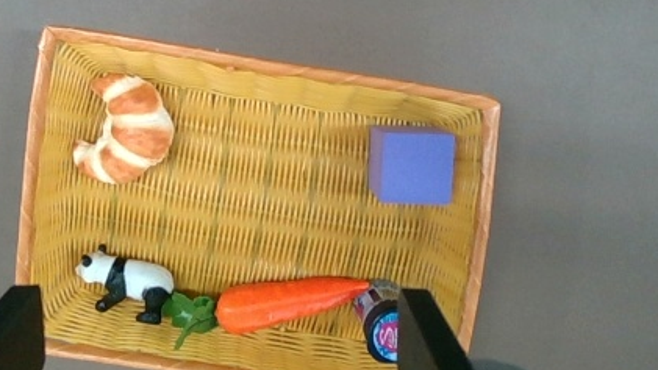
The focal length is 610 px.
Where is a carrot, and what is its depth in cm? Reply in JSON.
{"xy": [247, 308], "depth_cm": 54.7}
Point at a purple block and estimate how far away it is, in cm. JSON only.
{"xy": [411, 160], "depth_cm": 50.9}
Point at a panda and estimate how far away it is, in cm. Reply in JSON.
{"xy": [136, 280], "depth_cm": 54.7}
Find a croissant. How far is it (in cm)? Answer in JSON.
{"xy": [136, 136], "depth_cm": 52.0}
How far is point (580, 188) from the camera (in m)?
0.581
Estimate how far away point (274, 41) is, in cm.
57.3
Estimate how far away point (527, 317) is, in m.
0.588
